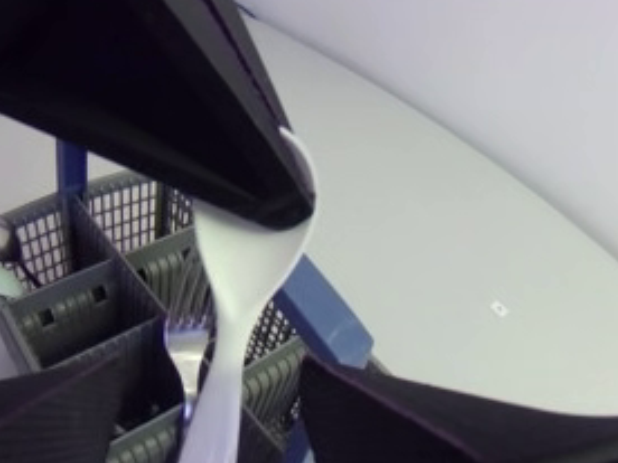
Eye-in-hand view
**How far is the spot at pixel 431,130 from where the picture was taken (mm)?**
742 mm.

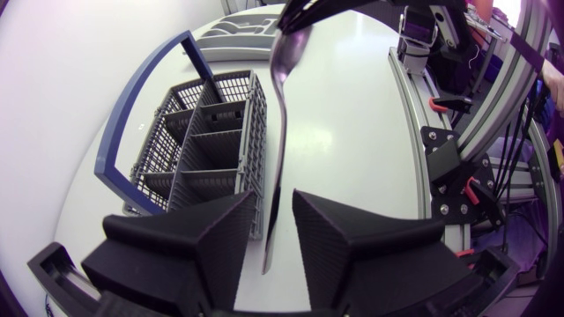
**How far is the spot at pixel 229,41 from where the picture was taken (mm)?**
548 mm.

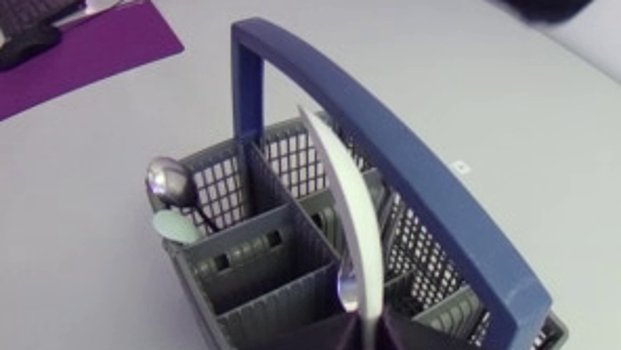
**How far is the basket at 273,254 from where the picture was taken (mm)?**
292 mm.

